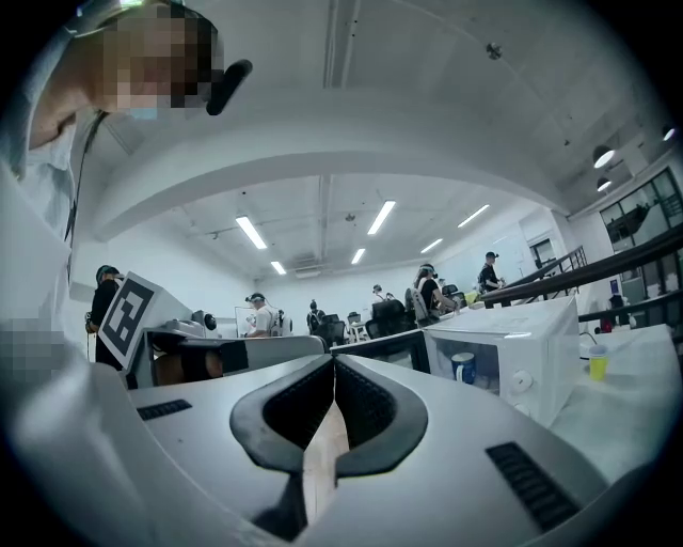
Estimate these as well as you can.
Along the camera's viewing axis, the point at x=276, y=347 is 3.8 inches out.
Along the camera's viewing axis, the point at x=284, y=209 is 121.3 inches out.
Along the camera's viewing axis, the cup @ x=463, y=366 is 14.2 inches out.
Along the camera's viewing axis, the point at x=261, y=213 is 117.8 inches out.
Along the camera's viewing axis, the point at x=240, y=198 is 96.3 inches out.
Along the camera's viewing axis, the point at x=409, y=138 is 42.3 inches out.
